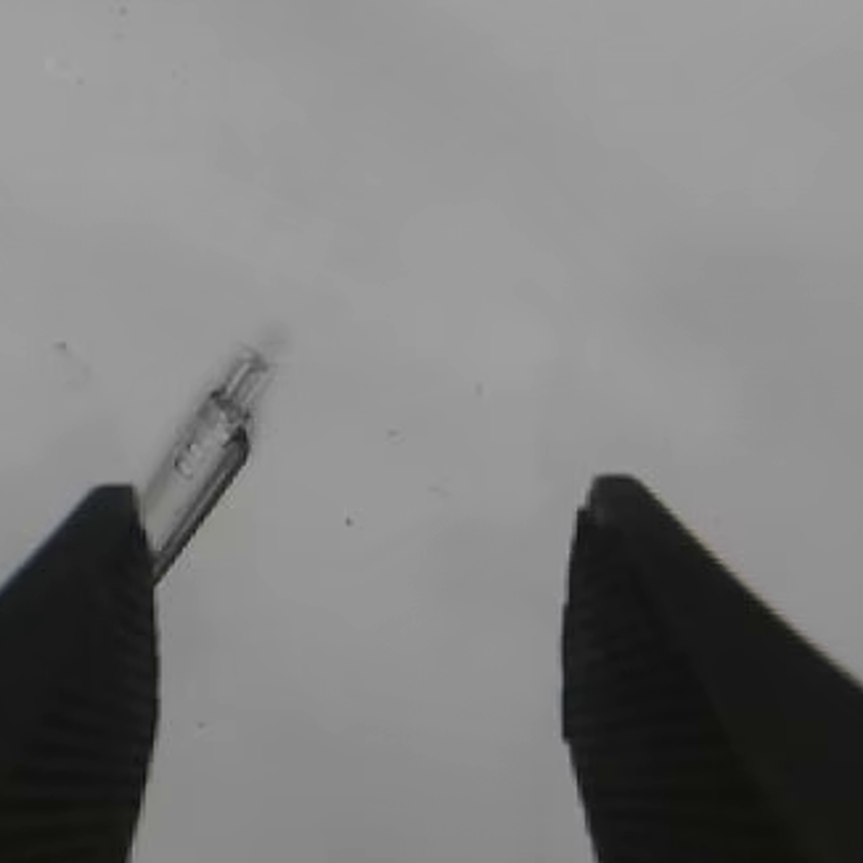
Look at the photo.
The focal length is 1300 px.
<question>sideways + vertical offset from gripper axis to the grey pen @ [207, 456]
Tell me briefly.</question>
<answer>Move the gripper 0.032m to the left and 0.096m down.</answer>
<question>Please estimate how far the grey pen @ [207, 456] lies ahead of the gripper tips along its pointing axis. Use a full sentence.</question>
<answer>The grey pen @ [207, 456] lies ahead of the gripper tips, along the gripper axis, by 0.156m.</answer>
